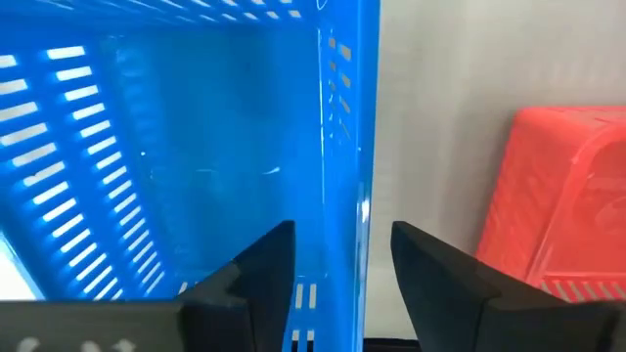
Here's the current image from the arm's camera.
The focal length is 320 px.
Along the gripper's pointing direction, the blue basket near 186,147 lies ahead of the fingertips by 0.05 meters.
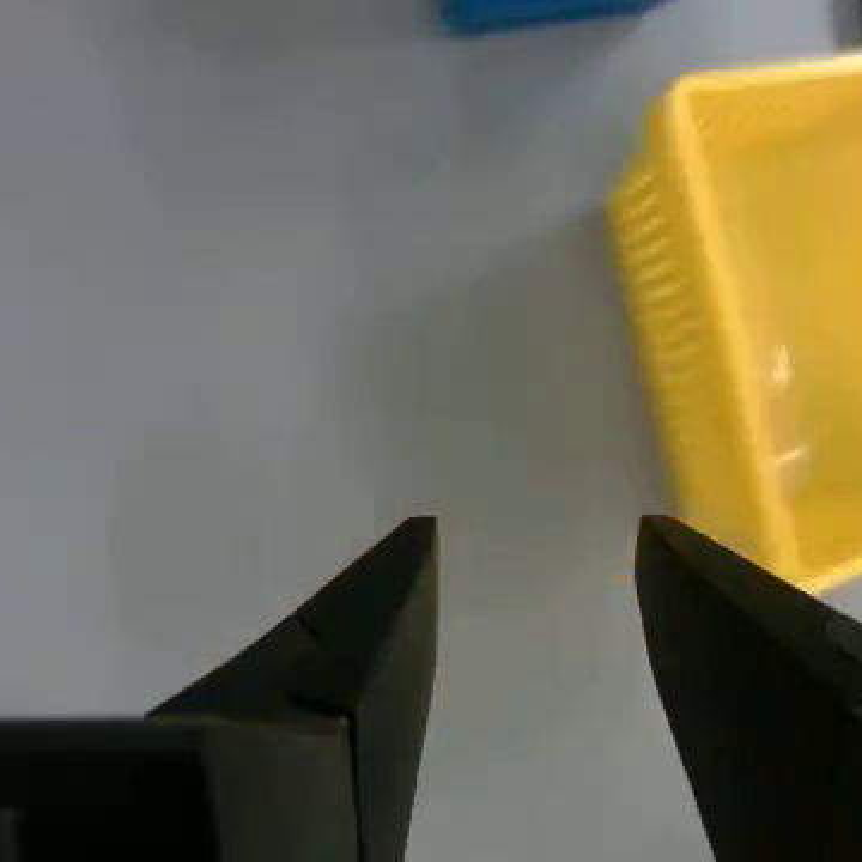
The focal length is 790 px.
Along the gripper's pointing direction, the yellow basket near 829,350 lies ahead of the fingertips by 0.20 meters.
